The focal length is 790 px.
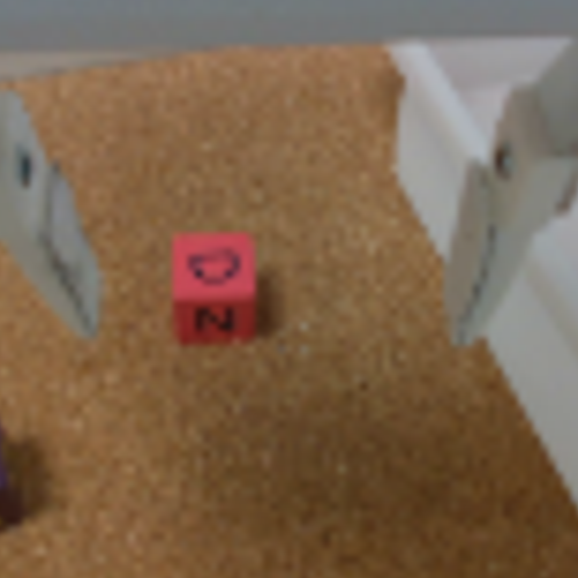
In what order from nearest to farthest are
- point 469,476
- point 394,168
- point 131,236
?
point 469,476, point 131,236, point 394,168

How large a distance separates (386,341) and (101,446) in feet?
0.445

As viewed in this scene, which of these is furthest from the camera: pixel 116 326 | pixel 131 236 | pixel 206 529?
pixel 131 236

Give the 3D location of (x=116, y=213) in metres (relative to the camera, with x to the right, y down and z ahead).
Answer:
(-0.087, -0.038, 0.401)

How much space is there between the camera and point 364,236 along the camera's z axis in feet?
1.326

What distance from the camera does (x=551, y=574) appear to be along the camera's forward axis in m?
0.310

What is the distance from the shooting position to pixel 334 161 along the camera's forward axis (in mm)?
434

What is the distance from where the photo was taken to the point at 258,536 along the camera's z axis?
12.21 inches

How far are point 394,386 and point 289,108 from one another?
18.6 centimetres

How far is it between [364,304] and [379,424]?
0.064 m

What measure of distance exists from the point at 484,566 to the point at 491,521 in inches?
0.75

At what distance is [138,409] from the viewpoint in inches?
13.32

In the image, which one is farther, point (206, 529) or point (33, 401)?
point (33, 401)

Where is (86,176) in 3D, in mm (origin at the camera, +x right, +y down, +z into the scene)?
(-105, -59, 415)

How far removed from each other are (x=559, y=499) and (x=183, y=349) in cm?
17.3

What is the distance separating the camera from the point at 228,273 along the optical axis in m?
0.341

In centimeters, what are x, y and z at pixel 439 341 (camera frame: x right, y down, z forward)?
(7.1, 2.5, 37.0)

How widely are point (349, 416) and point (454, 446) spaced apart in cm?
4.7

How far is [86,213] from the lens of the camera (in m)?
0.400

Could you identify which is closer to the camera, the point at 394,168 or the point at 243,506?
the point at 243,506

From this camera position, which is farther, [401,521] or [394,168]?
[394,168]

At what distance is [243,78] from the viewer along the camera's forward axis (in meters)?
0.468

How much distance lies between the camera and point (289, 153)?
0.435 metres
